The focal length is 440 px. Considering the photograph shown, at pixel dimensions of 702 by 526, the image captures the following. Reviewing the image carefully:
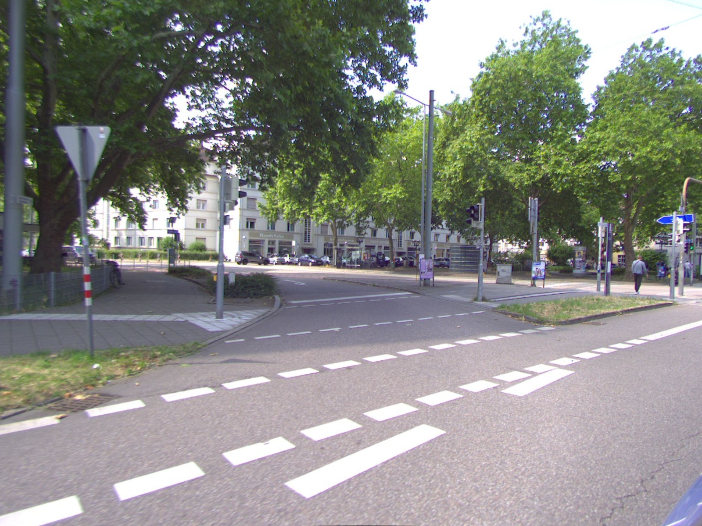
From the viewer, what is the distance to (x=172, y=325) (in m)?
9.00

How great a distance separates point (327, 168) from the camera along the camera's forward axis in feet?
80.7

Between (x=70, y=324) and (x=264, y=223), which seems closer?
(x=70, y=324)

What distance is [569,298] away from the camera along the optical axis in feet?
48.7

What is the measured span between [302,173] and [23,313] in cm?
1456

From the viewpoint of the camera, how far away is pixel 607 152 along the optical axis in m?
31.8

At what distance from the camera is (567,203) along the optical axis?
1598 inches

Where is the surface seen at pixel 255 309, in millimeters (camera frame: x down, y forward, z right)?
(1223, 12145, -2635)

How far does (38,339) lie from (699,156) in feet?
112

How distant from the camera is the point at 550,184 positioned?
124 feet

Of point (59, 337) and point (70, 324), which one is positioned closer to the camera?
point (59, 337)

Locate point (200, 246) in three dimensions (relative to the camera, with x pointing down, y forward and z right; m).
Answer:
(-2.38, 65.63, -22.37)

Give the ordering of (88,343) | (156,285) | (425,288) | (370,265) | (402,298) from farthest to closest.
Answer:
(370,265) > (156,285) > (425,288) > (402,298) > (88,343)

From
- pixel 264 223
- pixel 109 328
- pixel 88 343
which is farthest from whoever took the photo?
pixel 264 223

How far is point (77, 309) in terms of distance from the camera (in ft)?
35.9

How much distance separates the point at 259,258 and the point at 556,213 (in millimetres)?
35469

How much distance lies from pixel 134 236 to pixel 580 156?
231 feet

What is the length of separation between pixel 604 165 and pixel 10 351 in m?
36.4

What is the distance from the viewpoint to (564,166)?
33.1 m

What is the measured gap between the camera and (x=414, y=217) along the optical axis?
2008 inches

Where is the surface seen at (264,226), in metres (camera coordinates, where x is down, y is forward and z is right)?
(-5.52, 68.60, -13.46)

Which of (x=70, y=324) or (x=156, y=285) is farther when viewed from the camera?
(x=156, y=285)

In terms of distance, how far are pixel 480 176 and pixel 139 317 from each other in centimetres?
3029
